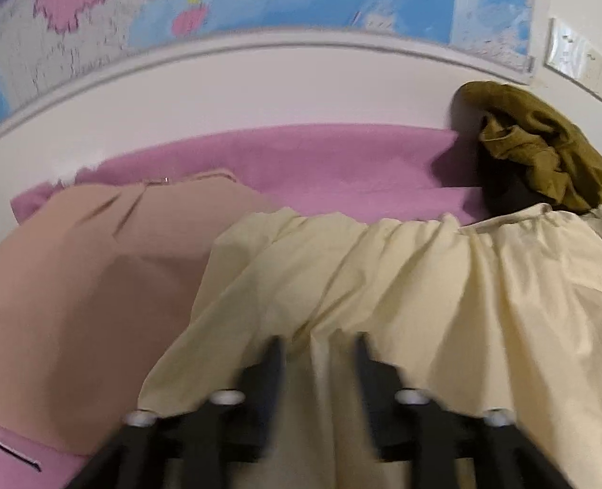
- the point at 168,223 z distance from camera: 18.3 cm
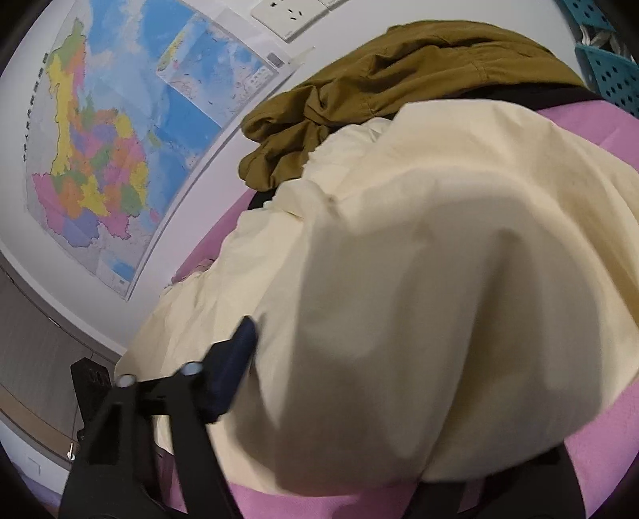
- the point at 294,138 z distance from camera: 25.8 cm
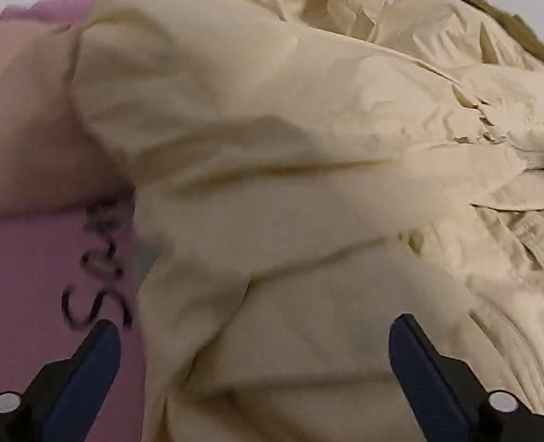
- the point at 16,82 z distance from camera: 23.6 cm
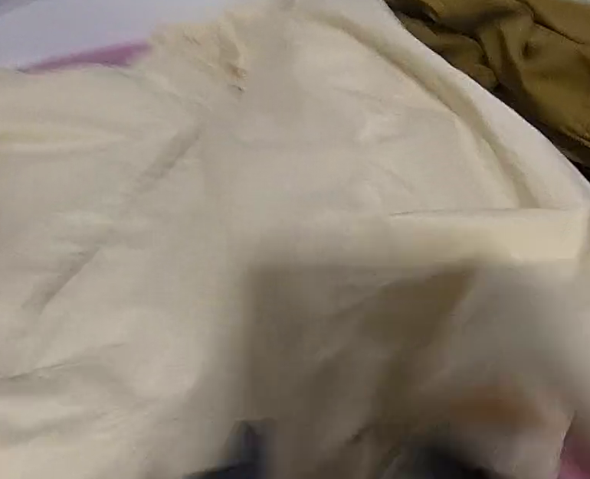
- the point at 182,340 z distance from camera: 20.9 cm
